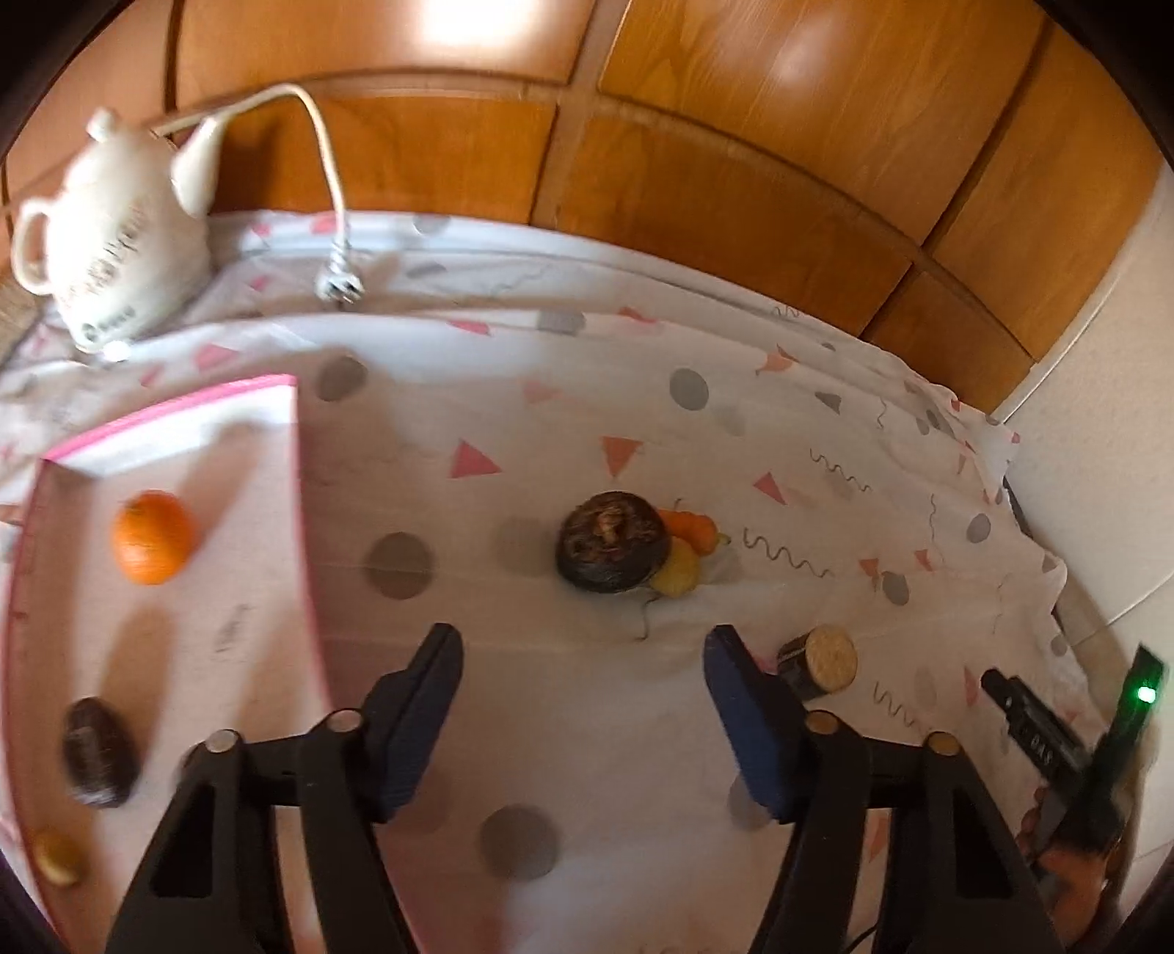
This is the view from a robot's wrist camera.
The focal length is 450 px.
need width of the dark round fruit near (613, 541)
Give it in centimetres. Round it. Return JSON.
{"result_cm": 5}
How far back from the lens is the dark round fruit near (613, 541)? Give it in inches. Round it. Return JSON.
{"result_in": 7}
